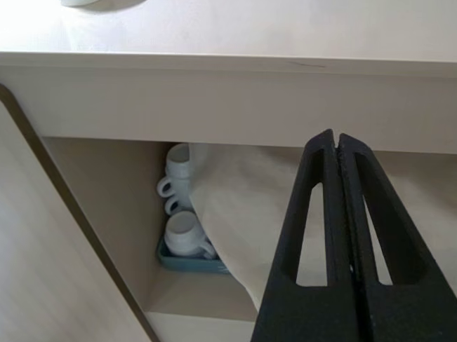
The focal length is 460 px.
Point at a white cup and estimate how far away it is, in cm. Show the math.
Location: (188, 243)
Opposite edges: (173, 216), (195, 256)
Span in pixels = √((195 - 173)² + (256 - 216)²) = 46 px
Actual span ≈ 7.8 cm
Distance from the camera = focal length × actual span / span in pixels = 460 × 7.8 / 46 = 78.0 cm
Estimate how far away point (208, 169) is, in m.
0.73
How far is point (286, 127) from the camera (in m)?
0.42
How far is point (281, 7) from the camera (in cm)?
43.1
